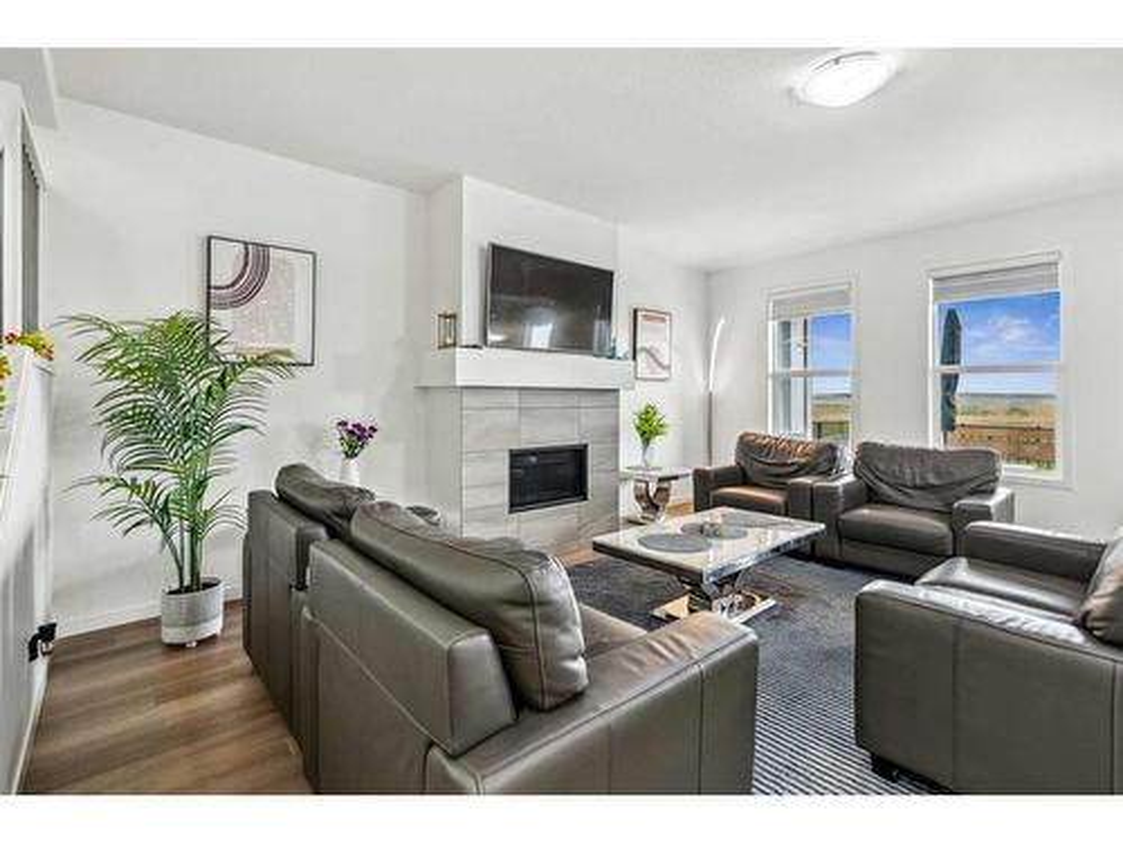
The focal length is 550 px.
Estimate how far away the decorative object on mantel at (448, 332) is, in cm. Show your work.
Endpoints: (447, 311), (447, 348)
True size: about 24.5 cm
Size in the image = 348 - 311 = 37 px
Depth = focal length * true size / size in the image = 550 * 24.5 / 37 = 364.2 cm
